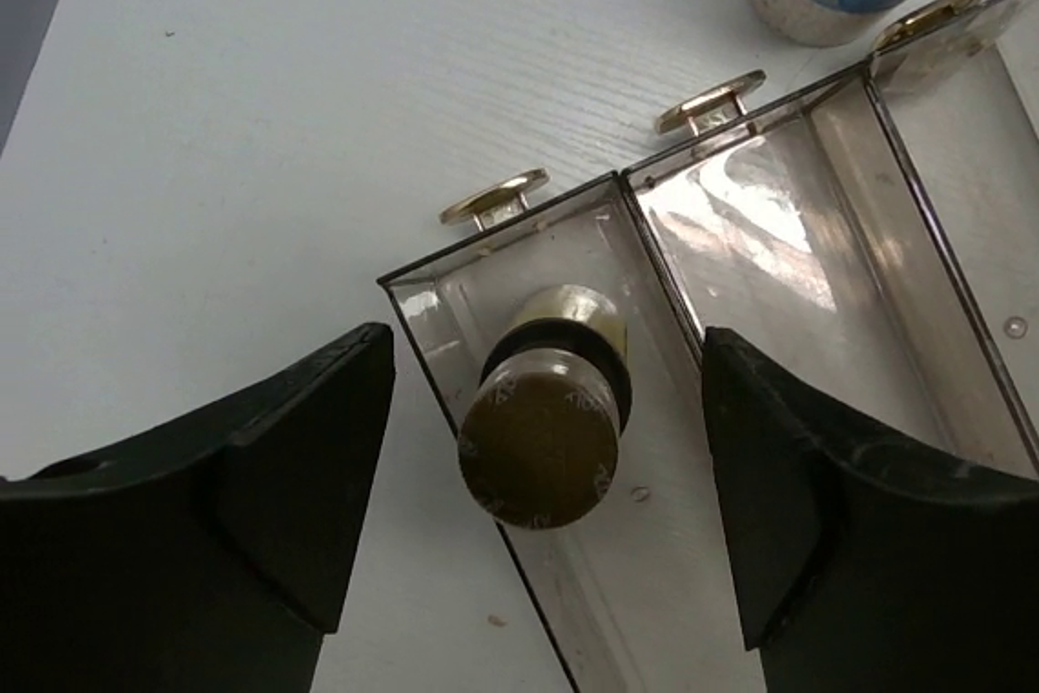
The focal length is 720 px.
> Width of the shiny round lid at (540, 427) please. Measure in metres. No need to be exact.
0.03 m
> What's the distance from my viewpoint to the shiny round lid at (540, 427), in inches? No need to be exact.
5 in
